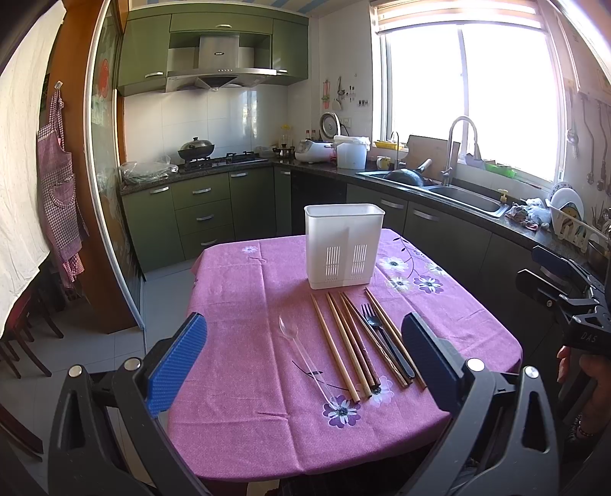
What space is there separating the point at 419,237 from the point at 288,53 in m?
2.024

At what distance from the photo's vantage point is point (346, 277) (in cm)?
46.3

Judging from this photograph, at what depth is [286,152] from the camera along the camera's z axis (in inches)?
82.89

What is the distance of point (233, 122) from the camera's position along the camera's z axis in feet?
6.685

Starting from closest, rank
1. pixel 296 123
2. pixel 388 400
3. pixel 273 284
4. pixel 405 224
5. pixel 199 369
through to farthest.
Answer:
pixel 388 400, pixel 199 369, pixel 273 284, pixel 405 224, pixel 296 123

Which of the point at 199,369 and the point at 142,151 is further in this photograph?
the point at 142,151

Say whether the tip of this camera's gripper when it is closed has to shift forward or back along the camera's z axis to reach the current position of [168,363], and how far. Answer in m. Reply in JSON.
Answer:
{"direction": "back", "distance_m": 0.057}

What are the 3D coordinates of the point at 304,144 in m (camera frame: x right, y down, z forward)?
(0.012, -0.786, 1.627)

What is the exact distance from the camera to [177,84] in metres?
1.403

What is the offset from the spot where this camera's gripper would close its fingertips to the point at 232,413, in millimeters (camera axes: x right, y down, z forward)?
(-89, 169, 102)

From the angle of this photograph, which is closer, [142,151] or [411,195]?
[411,195]

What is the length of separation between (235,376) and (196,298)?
0.686ft

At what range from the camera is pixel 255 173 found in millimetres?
1839

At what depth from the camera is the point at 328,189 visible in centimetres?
139.9

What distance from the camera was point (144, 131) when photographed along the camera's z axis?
5.159 feet

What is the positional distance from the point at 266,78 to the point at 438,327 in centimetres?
224.7

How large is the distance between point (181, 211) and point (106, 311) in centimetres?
93.1

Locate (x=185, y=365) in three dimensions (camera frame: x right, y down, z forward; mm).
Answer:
(-53, 52, 87)

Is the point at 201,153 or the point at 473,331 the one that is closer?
the point at 473,331

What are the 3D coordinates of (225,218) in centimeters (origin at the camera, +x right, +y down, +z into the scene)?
(-64.0, -26.1, 186.2)

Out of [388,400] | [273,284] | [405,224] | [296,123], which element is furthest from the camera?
[296,123]

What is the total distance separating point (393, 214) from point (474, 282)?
19.01 inches

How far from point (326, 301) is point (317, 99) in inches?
84.79

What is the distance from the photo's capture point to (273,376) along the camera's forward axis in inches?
11.40

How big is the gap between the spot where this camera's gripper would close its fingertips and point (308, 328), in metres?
0.262

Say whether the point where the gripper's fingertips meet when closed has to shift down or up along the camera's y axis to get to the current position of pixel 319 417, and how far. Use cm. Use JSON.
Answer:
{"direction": "down", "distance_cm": 17.0}

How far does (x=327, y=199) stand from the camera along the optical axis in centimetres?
143.3
